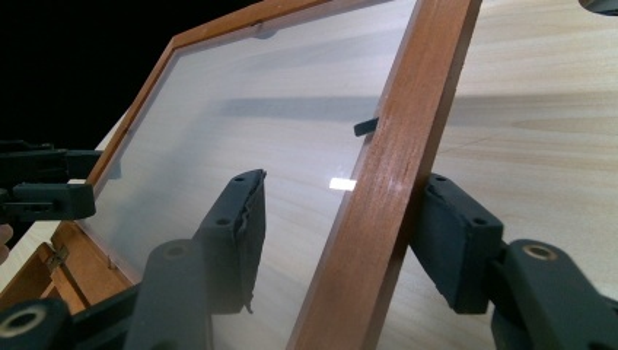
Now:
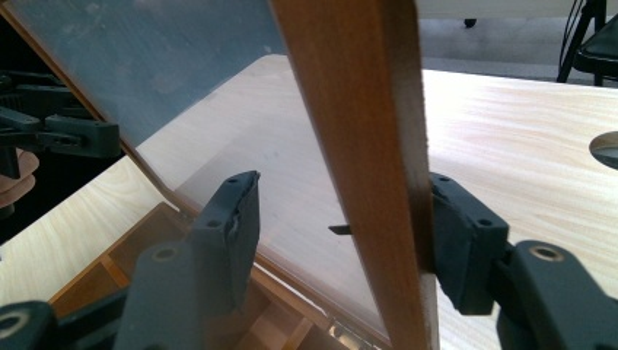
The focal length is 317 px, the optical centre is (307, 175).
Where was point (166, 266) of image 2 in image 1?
on the gripper
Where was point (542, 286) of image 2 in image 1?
on the gripper
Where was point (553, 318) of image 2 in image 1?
on the gripper
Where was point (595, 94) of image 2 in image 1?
out of view
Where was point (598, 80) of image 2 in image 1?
out of view
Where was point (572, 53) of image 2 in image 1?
out of view
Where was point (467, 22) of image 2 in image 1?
out of view
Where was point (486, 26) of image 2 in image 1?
out of view
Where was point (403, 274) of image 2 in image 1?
on the gripper
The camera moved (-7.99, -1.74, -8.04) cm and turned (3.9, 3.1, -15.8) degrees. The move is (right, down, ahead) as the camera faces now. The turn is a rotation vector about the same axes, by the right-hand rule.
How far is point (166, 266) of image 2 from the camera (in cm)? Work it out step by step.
Match in image 1: it moves with the camera, so can't triangulate
Estimated depth ≈ 5.9 cm
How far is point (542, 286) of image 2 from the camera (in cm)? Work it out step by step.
Match in image 1: it moves with the camera, so can't triangulate
Estimated depth ≈ 5.7 cm
